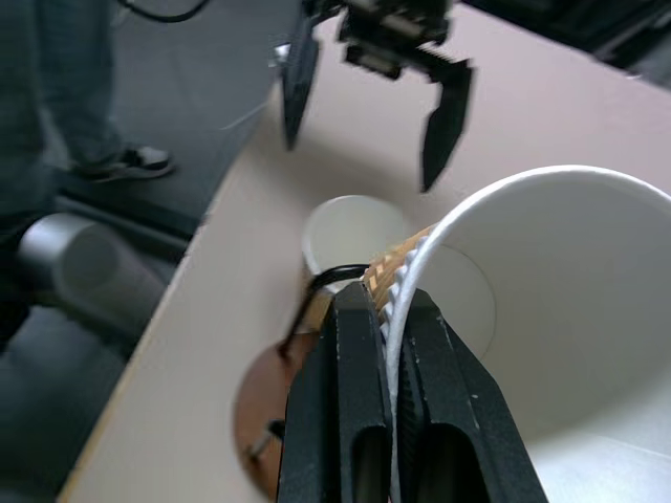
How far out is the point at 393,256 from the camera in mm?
94

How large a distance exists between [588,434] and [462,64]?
0.620 ft

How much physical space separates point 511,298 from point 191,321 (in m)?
0.220

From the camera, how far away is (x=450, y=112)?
231mm

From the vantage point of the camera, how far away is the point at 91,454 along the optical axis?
0.787 ft

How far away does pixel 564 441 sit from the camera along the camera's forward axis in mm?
113

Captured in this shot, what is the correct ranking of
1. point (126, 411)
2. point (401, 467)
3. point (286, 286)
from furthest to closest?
point (286, 286) → point (126, 411) → point (401, 467)

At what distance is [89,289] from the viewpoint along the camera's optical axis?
1.361ft

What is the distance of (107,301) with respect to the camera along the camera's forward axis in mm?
435

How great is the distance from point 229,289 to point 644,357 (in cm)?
25.2

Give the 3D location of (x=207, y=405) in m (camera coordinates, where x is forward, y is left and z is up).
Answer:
(0.263, 0.077, -0.097)

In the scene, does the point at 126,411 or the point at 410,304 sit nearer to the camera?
the point at 410,304

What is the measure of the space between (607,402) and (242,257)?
0.840 ft

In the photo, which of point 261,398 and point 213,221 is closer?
point 261,398

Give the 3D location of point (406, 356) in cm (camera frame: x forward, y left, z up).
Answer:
(6.8, -1.2, -1.7)

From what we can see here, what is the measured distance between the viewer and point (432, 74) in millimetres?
233

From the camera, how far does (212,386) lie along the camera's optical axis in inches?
10.62

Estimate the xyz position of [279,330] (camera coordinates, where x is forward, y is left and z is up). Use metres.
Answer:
(0.300, 0.036, -0.056)

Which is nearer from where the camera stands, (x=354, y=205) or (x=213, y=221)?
(x=354, y=205)

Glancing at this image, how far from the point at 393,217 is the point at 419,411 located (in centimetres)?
22.0

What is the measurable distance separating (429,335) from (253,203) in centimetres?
29.5

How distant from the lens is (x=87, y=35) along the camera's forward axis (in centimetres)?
82.8

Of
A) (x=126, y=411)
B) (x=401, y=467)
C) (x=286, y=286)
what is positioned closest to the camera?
(x=401, y=467)
